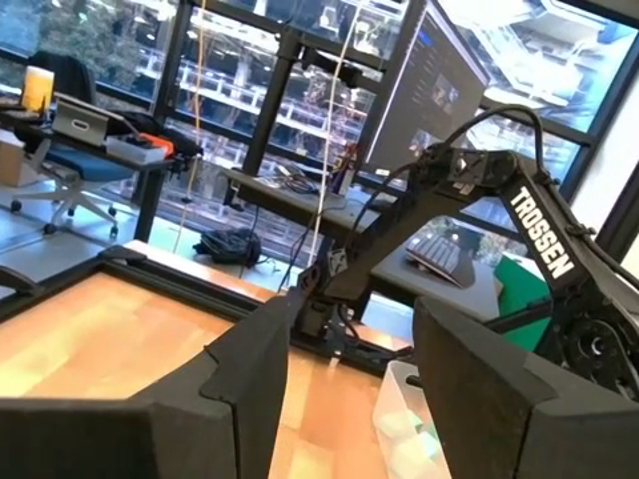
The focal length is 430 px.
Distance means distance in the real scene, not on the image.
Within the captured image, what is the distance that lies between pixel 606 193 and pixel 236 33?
9.612ft

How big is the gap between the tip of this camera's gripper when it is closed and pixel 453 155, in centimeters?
40.8

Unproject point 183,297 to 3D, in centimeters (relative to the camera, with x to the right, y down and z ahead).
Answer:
(-22.8, 9.7, 71.3)

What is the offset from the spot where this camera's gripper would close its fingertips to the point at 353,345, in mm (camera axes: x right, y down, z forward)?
(49, 161, 628)

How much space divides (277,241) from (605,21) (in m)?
2.834

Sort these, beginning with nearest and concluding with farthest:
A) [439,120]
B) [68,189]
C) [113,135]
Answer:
[439,120] → [113,135] → [68,189]

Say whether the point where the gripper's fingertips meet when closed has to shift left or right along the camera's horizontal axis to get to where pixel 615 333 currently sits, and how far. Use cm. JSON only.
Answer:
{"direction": "right", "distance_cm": 20.6}

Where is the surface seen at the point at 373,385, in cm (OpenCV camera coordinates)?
(8.4, 22.9, 67.6)

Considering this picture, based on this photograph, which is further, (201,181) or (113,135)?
(201,181)

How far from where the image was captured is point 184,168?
232.4 cm

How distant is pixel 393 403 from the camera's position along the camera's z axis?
0.552 metres

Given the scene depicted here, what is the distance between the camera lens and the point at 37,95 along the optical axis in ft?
6.582

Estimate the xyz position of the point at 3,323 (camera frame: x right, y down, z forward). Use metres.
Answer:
(-0.384, 0.103, 0.509)

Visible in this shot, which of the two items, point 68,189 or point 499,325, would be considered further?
point 68,189

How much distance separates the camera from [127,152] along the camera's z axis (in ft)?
6.084

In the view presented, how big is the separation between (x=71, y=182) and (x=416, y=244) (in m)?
2.475

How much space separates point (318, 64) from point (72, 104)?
129.1cm

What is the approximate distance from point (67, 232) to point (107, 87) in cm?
133.1

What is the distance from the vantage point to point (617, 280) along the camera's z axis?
36.2 centimetres

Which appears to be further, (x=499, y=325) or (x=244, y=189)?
(x=244, y=189)

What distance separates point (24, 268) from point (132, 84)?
5.975 ft

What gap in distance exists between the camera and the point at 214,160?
11.479 ft

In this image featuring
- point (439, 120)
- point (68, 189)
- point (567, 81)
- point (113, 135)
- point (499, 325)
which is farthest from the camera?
point (567, 81)

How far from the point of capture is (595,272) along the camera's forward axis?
353 mm

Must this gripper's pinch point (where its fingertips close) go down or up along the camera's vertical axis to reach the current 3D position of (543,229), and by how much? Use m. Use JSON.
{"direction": "up", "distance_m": 0.029}

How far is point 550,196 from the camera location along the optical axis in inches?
16.49

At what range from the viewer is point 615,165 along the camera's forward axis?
297.9 centimetres
